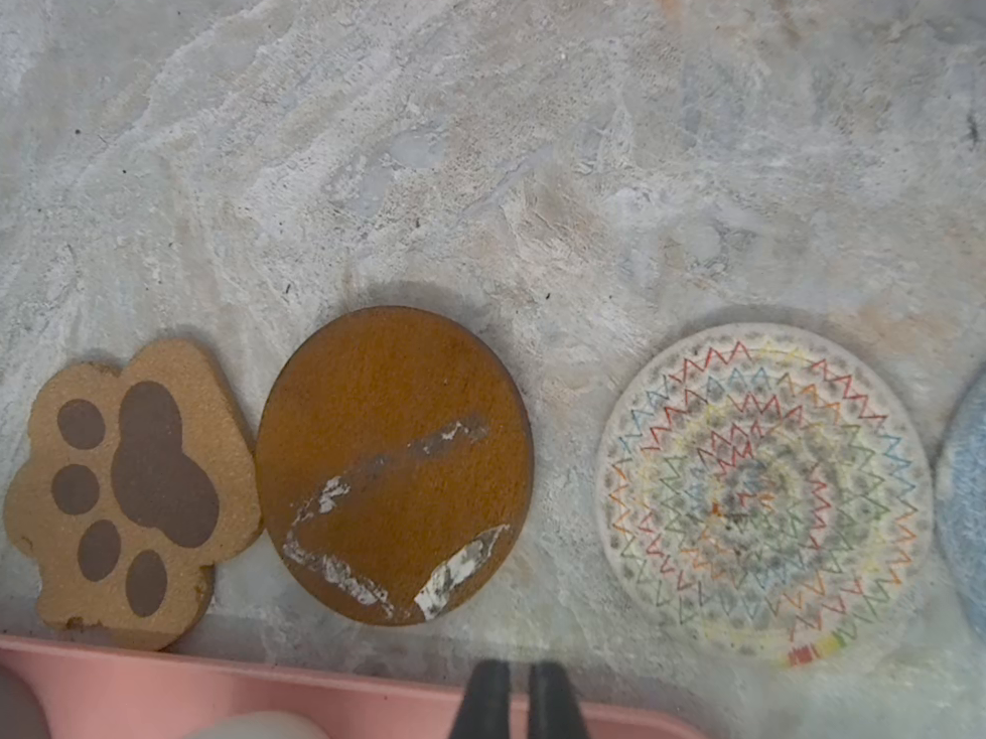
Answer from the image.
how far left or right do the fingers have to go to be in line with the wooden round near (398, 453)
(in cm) left by 5.1
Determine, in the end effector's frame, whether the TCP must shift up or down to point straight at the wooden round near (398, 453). down
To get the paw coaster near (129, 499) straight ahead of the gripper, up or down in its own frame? down
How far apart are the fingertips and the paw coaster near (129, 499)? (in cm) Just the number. 25.6
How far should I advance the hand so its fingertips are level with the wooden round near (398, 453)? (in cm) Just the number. 14.5
